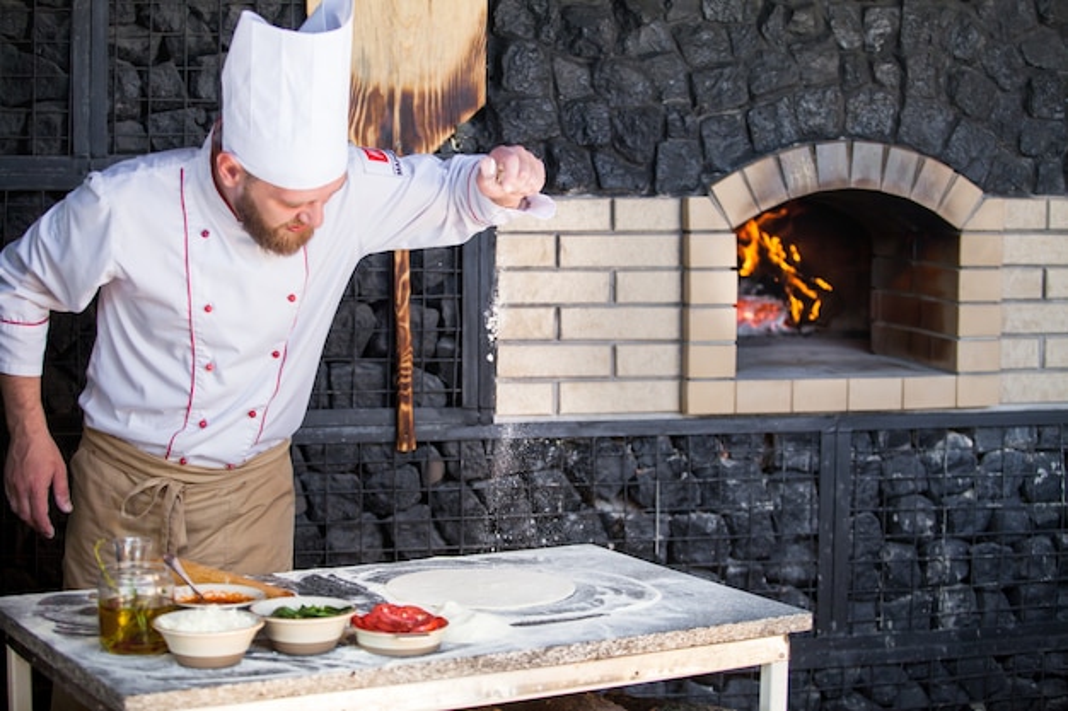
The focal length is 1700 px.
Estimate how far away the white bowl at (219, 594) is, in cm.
334.1
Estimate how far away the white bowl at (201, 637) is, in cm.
299.6
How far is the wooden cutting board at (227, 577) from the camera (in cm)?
356.4
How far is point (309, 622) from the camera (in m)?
3.107
